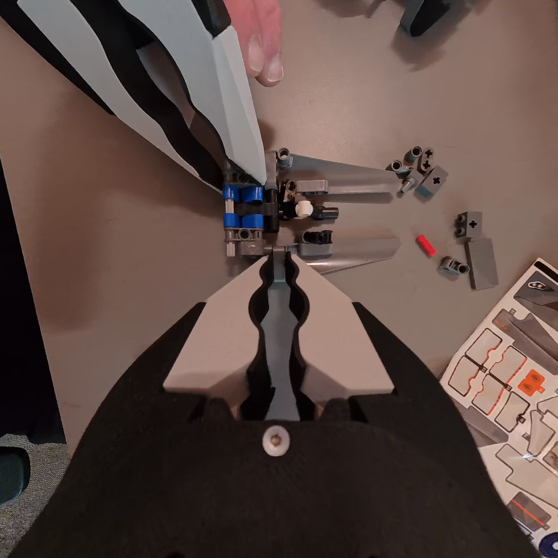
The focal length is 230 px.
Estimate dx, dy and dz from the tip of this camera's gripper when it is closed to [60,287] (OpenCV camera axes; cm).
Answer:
(-14.9, 2.1, 0.7)

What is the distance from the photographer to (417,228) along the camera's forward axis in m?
0.159

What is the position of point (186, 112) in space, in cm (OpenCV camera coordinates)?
(-5.1, -9.3, 13.0)

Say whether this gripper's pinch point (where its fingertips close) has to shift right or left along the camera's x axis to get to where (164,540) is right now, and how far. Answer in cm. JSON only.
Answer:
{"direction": "left", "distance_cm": 1.9}

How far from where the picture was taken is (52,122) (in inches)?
6.14

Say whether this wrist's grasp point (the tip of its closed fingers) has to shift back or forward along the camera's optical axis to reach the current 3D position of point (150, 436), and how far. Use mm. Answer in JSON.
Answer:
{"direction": "back", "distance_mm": 99}

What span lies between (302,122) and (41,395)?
44.1 cm

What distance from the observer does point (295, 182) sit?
0.464 feet

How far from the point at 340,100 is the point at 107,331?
8.72 inches

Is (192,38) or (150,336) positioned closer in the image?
(192,38)

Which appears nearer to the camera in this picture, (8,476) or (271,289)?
(271,289)

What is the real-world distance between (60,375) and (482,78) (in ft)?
1.143

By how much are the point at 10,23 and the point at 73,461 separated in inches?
6.25

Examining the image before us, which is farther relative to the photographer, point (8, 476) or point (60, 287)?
point (8, 476)

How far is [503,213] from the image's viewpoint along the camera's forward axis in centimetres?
15.8

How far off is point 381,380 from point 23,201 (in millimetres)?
235

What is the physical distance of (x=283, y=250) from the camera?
0.146 m

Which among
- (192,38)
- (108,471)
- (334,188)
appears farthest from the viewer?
(334,188)

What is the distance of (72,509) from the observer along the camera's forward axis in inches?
1.70

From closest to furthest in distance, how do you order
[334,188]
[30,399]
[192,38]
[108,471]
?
[108,471]
[192,38]
[334,188]
[30,399]

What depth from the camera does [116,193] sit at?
0.158 m

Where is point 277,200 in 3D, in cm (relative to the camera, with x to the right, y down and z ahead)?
(-0.1, -4.9, 14.5)

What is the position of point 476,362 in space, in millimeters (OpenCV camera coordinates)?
(135, 57, 160)

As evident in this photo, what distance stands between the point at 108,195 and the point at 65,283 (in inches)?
2.63

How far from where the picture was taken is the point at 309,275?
11.1cm

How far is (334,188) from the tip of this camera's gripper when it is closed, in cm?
5.8

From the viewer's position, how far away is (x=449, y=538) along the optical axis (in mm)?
38
